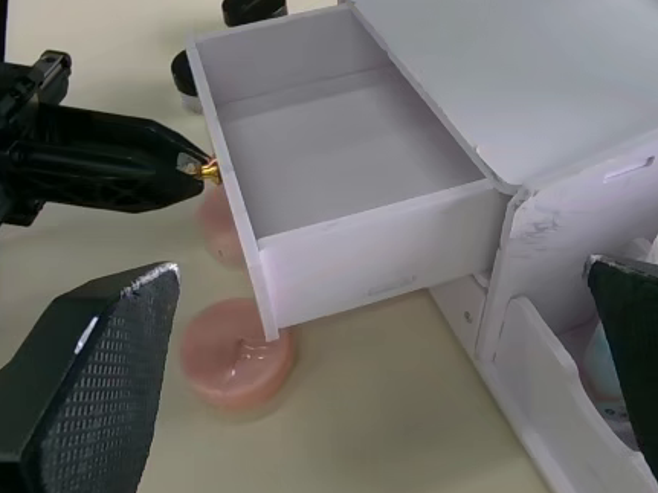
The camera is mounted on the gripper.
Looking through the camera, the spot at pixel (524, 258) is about 23.3 centimetres away.
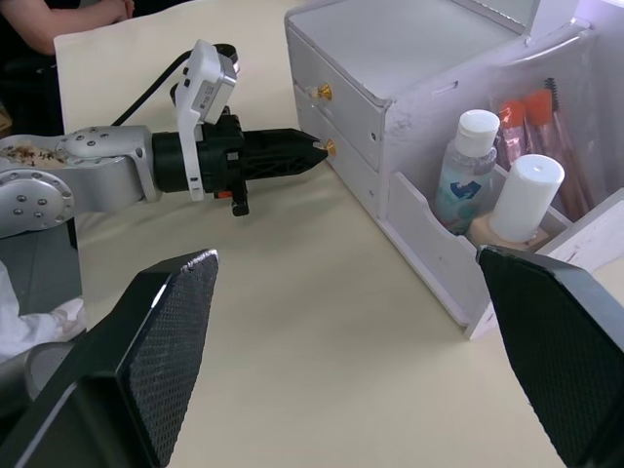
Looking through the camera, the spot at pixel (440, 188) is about 26.8 centimetres away.
